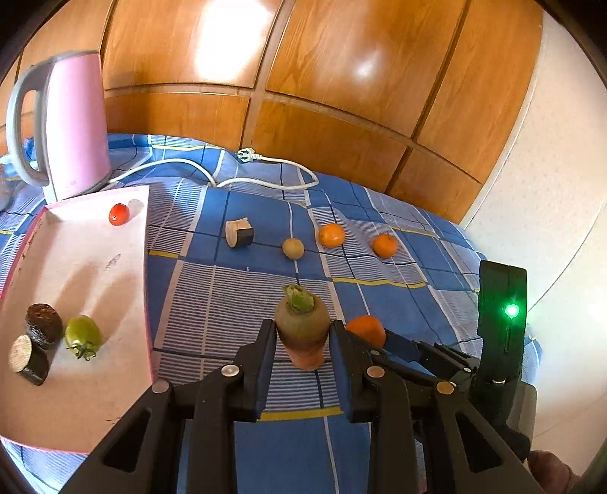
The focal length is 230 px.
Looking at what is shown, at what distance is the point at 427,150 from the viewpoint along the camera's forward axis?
1.656 feet

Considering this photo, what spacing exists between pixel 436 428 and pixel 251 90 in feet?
1.75

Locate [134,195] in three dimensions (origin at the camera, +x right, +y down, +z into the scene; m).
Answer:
(-0.221, -0.091, 0.242)

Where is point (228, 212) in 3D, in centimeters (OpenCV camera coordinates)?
(-10.1, -7.1, 30.5)

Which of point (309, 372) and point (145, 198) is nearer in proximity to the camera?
point (309, 372)

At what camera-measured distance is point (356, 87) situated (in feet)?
1.25

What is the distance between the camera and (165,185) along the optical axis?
0.942ft

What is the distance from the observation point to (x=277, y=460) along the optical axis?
0.399 feet

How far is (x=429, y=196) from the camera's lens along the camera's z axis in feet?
2.01

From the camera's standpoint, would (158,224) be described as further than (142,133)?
No

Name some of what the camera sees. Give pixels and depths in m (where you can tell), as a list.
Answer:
- pink board (79,289)
- carrot (302,323): 0.111 m
- pink kettle (71,125)
- green tomato (83,334)
- cut block (239,232): 0.253 m
- red tomato (118,213): 0.214 m

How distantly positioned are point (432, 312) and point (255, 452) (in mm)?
280

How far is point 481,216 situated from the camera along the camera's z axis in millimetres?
633

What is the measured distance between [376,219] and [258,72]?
1.260 ft

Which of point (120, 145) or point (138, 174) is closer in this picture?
point (138, 174)

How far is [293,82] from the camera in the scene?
36.3cm

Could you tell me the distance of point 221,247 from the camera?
0.863ft

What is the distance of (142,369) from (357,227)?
37.2cm
